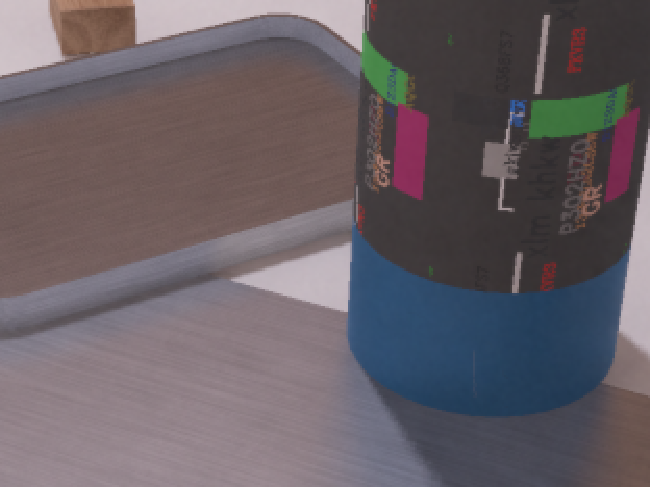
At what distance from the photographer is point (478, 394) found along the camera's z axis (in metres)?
0.515

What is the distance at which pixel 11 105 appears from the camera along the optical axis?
2.124ft

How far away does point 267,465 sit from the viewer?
498 mm

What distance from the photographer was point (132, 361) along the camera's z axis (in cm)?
53.3

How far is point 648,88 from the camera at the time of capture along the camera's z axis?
487 mm

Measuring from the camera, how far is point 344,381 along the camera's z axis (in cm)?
52.9

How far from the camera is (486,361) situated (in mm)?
509

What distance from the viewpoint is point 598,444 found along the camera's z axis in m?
0.510
